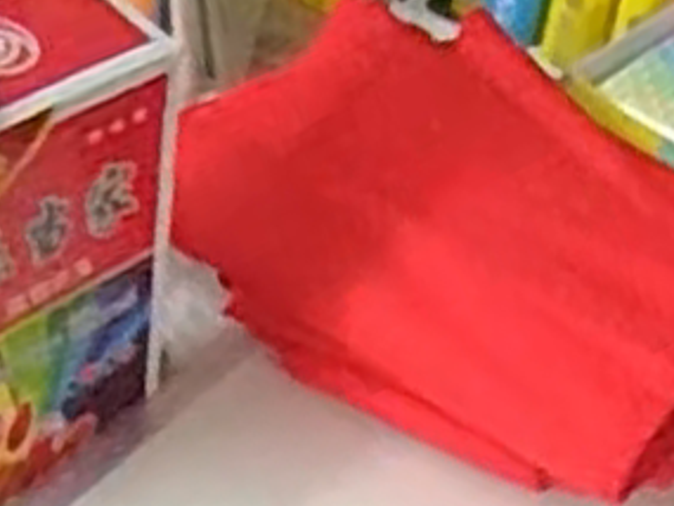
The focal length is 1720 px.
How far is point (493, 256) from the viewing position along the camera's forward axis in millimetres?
529

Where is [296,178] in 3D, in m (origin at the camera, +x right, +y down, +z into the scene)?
(-0.013, -0.024, 0.556)

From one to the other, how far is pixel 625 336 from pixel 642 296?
0.01 m

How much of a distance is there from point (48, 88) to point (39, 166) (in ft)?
0.07

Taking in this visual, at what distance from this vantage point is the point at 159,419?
544 mm

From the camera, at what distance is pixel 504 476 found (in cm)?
51.9

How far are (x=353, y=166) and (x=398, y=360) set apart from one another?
6.6 cm

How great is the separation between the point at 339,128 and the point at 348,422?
0.10m

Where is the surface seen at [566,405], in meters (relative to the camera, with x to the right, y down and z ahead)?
(0.069, 0.046, 0.518)

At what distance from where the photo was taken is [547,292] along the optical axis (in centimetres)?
52.5

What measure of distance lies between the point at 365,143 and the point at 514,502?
125 mm

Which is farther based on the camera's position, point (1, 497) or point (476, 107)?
point (476, 107)

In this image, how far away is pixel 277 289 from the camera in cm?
54.4

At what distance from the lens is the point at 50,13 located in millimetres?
469

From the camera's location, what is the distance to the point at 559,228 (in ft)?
1.75

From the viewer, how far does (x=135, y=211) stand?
0.49 meters

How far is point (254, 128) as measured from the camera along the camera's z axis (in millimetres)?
578

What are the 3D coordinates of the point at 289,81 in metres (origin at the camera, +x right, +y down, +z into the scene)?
(-0.017, -0.060, 0.602)

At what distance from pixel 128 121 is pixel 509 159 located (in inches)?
5.56
